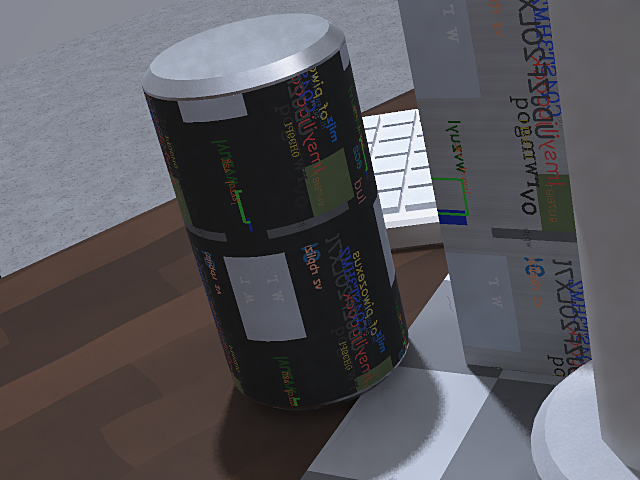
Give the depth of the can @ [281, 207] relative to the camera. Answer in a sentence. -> Its depth is about 32.8 centimetres.
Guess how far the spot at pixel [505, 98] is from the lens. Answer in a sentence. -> I'd say 31.1 centimetres.
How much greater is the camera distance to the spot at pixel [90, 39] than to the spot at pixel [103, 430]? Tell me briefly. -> Looks like 433.6 centimetres.
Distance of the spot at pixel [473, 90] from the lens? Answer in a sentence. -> I'd say 31.5 centimetres.
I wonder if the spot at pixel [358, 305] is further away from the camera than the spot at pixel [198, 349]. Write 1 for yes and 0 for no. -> 0
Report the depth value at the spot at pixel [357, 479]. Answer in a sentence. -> Its depth is about 33.0 centimetres.
